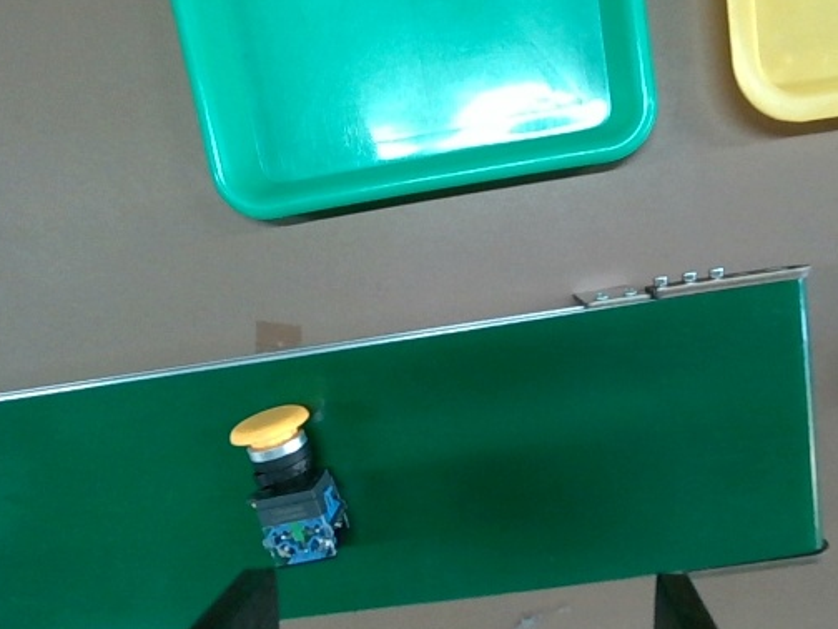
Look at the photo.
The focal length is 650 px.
How far do the arm's fingertips sit from the green tray at (374, 77)? Answer in inches. Answer: 12
Does the yellow-orange cap at (268, 428) lie on the left-hand or right-hand side of the gripper? Answer: left
How much should the claw move across and up or down to aim at the glossy yellow tray at (837, 35)? Answer in inches. Use signs: + is right and down. Answer: [+8, -9]
Determine if the end effector, advanced 4.3 in along its pointing direction, would still be short of the glossy yellow tray at (837, 35). Yes or no? Answer: Yes
